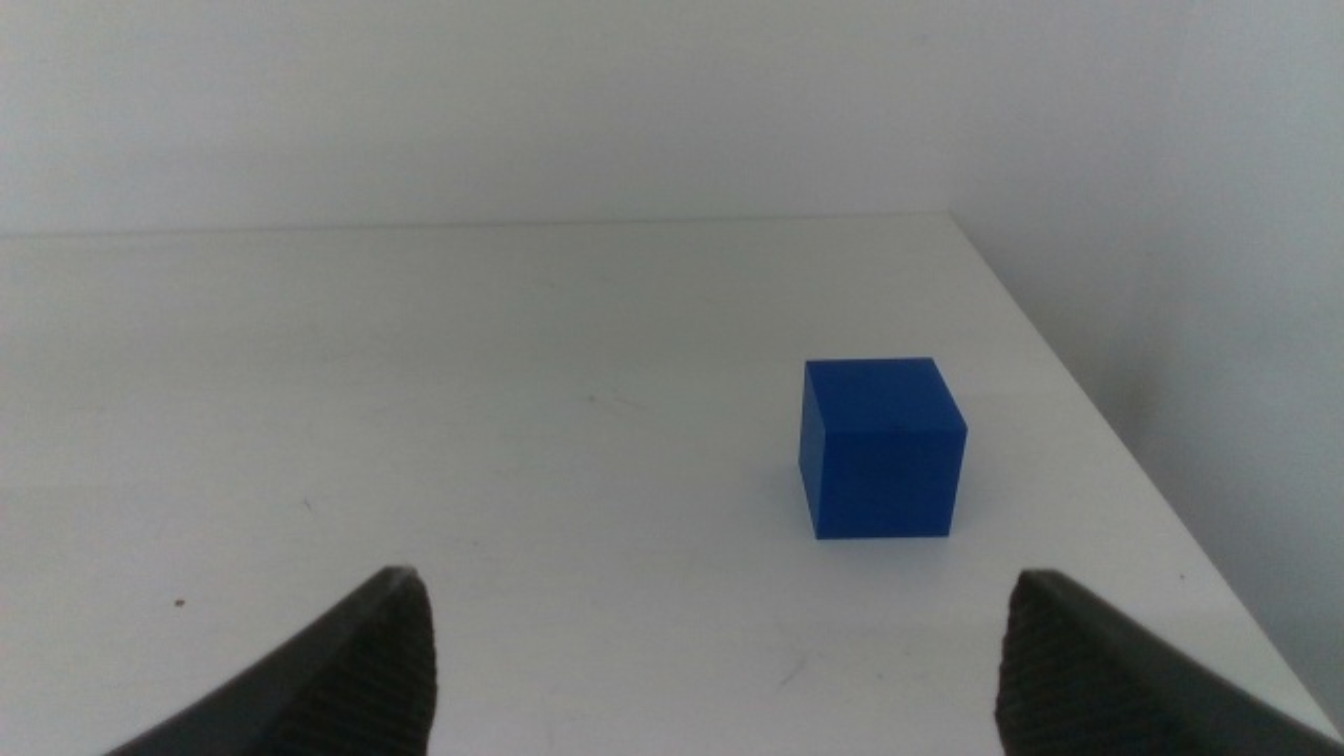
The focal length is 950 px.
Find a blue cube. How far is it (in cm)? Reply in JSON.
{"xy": [880, 448], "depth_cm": 34.2}
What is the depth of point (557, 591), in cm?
34.4
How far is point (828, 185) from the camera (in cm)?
63.3
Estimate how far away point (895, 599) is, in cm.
33.8
